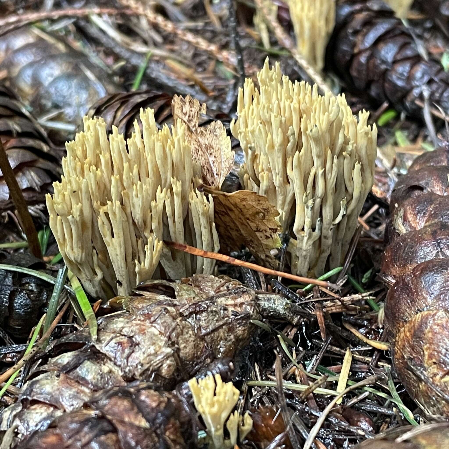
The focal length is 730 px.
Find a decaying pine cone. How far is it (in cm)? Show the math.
Location: (143, 99)
Edge pixels: (89, 109), (230, 117)
Span in the image = √((230 − 89)² + (117 − 109)²) = 141 px
Real span ≈ 3.9 cm
Distance from the camera = focal length × real span ÷ span in the image = 730 × 3.9 ÷ 141 = 20.2 cm
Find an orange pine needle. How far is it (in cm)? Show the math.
Location: (246, 264)
Edge pixels: (164, 242), (335, 287)
Span in the image = √((335 − 164)² + (287 − 242)²) = 177 px
Real span ≈ 4.2 cm
Distance from the camera = focal length × real span ÷ span in the image = 730 × 4.2 ÷ 177 = 17.3 cm
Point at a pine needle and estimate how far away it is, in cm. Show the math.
Location: (291, 386)
Edge pixels: (248, 381), (337, 393)
Span in the image = √((337 − 248)² + (393 − 381)²) = 90 px
Real span ≈ 2.0 cm
Distance from the camera = focal length × real span ÷ span in the image = 730 × 2.0 ÷ 90 = 16.2 cm
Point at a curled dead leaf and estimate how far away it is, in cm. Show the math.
Location: (204, 141)
Edge pixels: (177, 95), (223, 180)
Span in the image = √((223 − 177)² + (180 − 95)²) = 97 px
Real span ≈ 2.4 cm
Distance from the camera = focal length × real span ÷ span in the image = 730 × 2.4 ÷ 97 = 18.1 cm
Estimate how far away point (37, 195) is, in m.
0.19
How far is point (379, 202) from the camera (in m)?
0.21
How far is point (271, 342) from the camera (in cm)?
16.8
